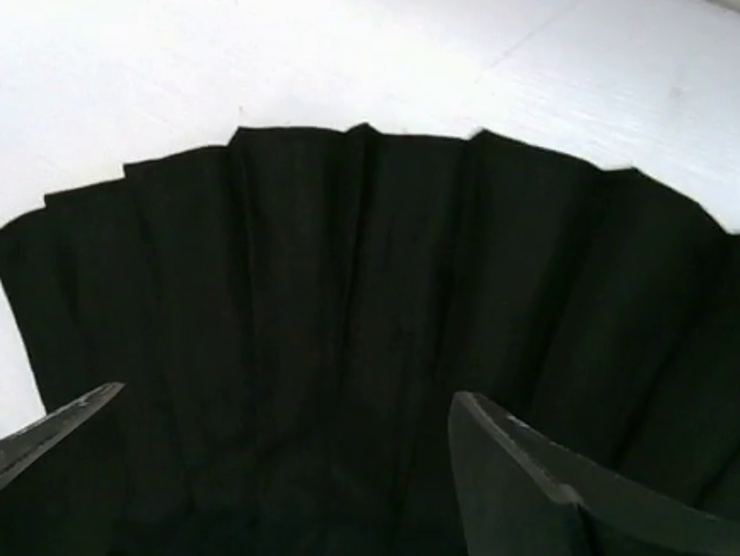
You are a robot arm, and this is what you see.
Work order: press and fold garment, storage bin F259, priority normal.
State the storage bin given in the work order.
The storage bin is F259.
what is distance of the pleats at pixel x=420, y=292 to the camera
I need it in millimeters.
419
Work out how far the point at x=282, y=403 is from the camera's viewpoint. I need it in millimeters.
416
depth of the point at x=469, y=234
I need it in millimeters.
425
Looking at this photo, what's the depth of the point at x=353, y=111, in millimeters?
468
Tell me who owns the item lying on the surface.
I can't tell who owns it from the photo.
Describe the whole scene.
A black or very dark piece of cloth with folds spreading like a fan covers most of the view. It lies on a white surface, which shows along the top and at the left. Two dark gripper fingers reach in from the lower left and lower right.
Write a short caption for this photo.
Dark pleated fabric fans out across a white surface beneath a gripper's two fingers.
